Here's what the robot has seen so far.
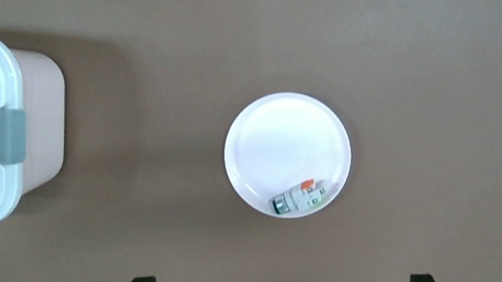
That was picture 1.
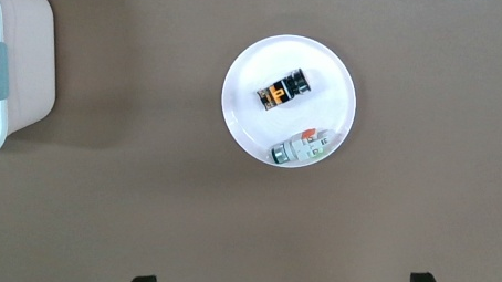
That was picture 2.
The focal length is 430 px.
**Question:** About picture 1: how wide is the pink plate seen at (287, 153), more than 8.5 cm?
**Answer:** yes

